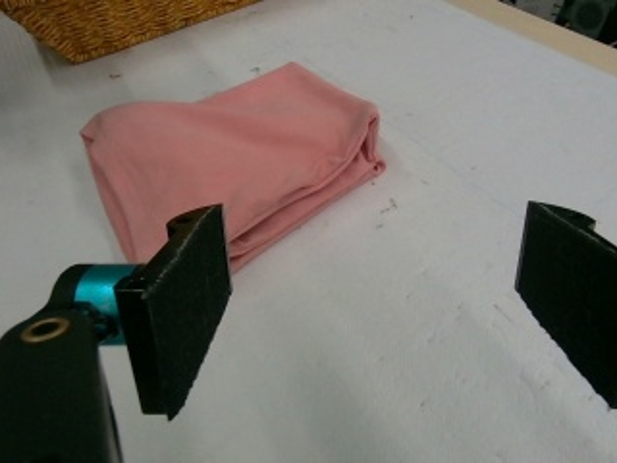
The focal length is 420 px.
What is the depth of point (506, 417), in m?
0.193
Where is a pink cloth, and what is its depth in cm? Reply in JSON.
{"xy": [263, 149], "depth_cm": 29.2}
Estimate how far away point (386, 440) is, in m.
0.189
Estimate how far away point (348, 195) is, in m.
0.288
